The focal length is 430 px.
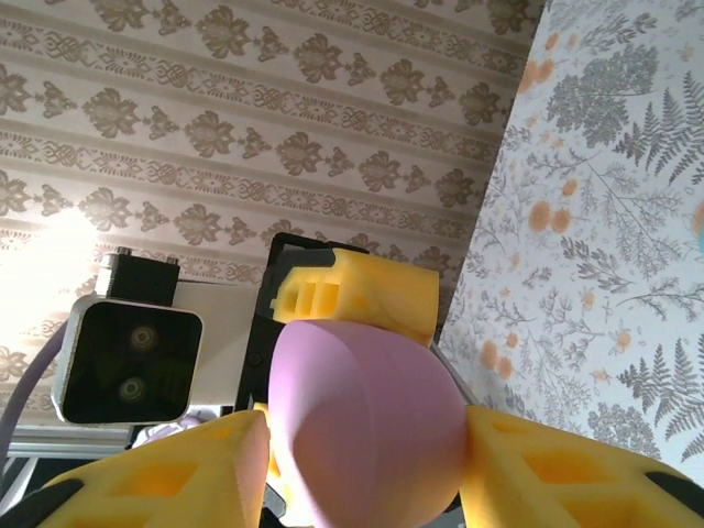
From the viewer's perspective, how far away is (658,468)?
0.208 feet

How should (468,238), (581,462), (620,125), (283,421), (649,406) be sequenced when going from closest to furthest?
(581,462)
(283,421)
(649,406)
(620,125)
(468,238)

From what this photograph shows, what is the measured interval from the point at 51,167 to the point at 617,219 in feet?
2.401

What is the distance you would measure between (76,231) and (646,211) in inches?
29.15

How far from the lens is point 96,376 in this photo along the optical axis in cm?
14.0

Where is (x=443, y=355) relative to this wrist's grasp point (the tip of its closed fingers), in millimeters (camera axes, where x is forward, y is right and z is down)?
(633, 149, 120)

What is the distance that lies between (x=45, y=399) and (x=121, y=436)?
139 mm

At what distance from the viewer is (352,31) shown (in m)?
0.631

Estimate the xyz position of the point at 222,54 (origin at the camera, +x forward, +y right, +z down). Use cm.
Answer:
(60.7, -18.9, -29.8)

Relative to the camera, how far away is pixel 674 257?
0.365 m

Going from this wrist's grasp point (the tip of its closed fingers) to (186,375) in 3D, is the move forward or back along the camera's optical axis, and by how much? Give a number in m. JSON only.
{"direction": "forward", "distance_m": 0.064}

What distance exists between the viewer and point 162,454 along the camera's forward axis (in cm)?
7.1

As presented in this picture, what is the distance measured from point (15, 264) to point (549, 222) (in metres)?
0.766

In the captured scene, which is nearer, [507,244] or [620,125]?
[620,125]

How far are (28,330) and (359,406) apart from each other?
806mm

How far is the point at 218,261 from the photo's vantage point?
70.9 cm

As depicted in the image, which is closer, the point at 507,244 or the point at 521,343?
the point at 521,343

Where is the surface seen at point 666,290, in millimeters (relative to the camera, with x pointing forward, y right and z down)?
(368, 269, 24)

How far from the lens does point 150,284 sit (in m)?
0.162

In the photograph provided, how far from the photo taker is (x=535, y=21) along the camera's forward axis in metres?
0.675

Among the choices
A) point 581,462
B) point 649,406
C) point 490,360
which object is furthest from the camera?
point 490,360

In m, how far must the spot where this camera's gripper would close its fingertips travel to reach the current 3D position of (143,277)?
0.109

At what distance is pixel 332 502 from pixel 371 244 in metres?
0.676

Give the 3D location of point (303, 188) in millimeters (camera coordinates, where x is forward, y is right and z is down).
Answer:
(696, -84, -121)

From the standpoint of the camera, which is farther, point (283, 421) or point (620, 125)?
point (620, 125)

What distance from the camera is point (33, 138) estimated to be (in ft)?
1.952

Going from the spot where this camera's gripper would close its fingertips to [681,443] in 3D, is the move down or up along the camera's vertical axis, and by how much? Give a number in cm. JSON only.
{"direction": "down", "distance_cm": 10.8}
